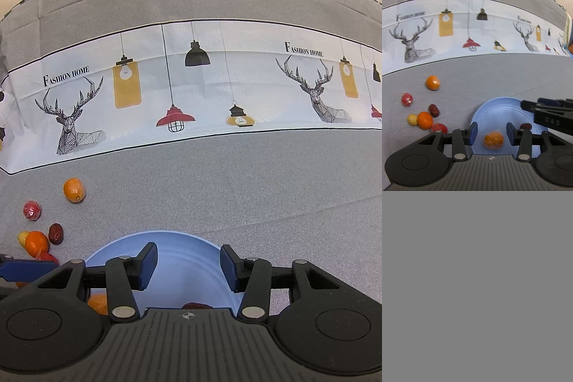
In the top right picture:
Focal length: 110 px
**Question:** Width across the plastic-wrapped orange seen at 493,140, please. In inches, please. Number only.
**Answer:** 1.5

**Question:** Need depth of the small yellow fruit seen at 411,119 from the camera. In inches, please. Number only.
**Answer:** 7.0

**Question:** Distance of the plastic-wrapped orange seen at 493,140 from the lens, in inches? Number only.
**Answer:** 7.7

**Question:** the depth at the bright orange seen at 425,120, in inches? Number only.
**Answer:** 7.2

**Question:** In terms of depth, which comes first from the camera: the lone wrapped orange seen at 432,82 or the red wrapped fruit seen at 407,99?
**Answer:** red wrapped fruit

